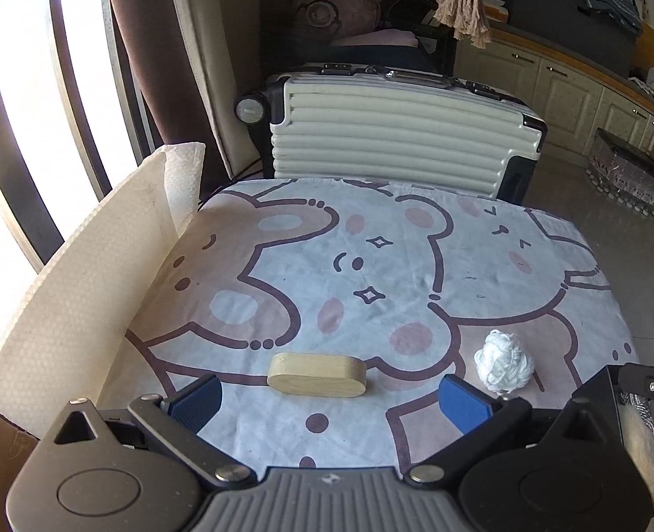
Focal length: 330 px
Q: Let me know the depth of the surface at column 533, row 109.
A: 108.3 centimeters.
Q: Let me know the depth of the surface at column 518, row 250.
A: 45.7 centimeters.
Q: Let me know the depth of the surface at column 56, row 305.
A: 24.1 centimeters.
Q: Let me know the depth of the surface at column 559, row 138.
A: 112.9 centimeters.
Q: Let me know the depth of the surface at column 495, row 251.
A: 45.3 centimeters.
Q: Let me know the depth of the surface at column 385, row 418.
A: 28.1 centimeters.
